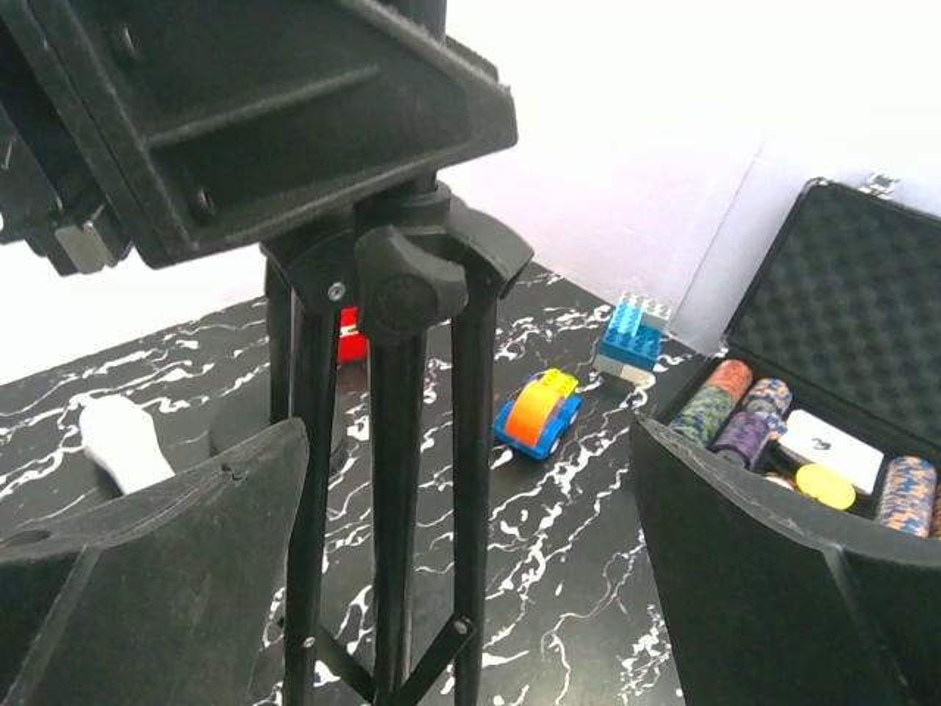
(1) When rendering a z-buffer whose values increase with distance from the camera, which has the larger value, the tripod legs located at [390, 486] or the white microphone located at [127, 441]?
Solution: the white microphone
(2) If a photographer sorted just the white microphone located at [127, 441] and the tripod legs located at [390, 486] into near and far layers, would the tripod legs located at [390, 486] go in the background or the foreground?
Solution: the foreground
(3) Suppose each object is pasted where the other one was. Is the tripod legs located at [390, 486] now to the left or right of the white microphone located at [127, 441]?
Solution: left
(4) If the gripper visits the white microphone located at [127, 441] and then comes home, is the outward part of the trip rightward as seen from the wrist camera?
Solution: no
(5) Which horizontal direction in the camera image points from the toy car located at [535, 411] toward the tripod legs located at [390, 486]: right or left?
Solution: left
